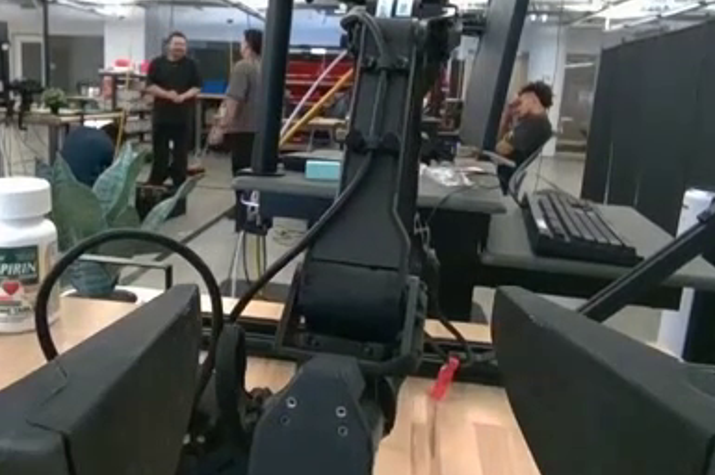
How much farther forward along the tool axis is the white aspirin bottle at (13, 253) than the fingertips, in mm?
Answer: 242 mm along the approach axis.
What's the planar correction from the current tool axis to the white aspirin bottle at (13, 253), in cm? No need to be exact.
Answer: It's 19 cm left and 10 cm down.
